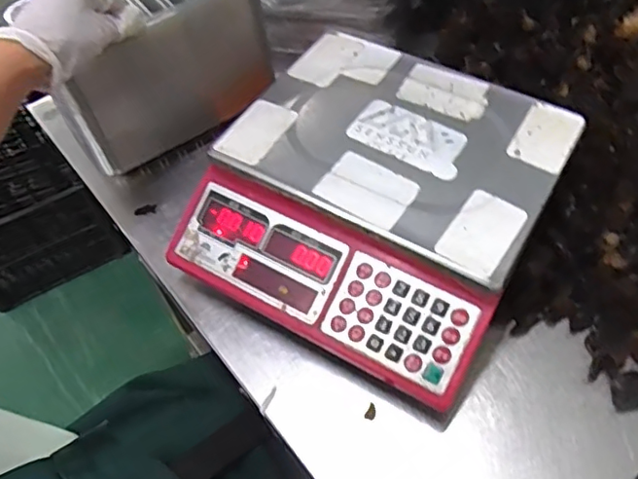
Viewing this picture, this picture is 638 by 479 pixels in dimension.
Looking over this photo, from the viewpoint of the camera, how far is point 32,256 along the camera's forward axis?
1490 mm

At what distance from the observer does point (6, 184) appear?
1465mm

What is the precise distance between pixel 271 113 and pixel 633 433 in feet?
1.42

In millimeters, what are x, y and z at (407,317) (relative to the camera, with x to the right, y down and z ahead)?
(75, 66, 486)

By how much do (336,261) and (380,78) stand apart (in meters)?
0.21

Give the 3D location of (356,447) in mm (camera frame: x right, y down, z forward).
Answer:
(33, 179, 498)

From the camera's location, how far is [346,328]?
50.1 centimetres

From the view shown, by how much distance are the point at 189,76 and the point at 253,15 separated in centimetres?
9.4

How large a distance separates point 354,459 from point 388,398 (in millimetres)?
58

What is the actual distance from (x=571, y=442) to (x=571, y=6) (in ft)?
1.70

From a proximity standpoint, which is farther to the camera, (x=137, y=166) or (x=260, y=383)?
(x=137, y=166)

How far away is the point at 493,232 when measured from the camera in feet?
1.55

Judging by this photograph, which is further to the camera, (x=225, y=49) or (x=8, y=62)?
(x=225, y=49)

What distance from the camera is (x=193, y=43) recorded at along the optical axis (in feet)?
1.93

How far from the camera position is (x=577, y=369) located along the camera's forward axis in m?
0.52

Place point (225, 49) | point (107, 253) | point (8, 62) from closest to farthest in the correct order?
1. point (8, 62)
2. point (225, 49)
3. point (107, 253)

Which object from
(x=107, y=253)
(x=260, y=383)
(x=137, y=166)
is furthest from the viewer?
(x=107, y=253)

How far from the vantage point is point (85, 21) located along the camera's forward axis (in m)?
0.50

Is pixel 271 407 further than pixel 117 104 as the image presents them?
No

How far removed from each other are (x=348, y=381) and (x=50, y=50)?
0.38 m

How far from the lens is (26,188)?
149.8cm

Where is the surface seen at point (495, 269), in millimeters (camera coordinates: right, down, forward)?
(140, 23, 452)

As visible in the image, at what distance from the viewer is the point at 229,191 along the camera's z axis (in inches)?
21.79
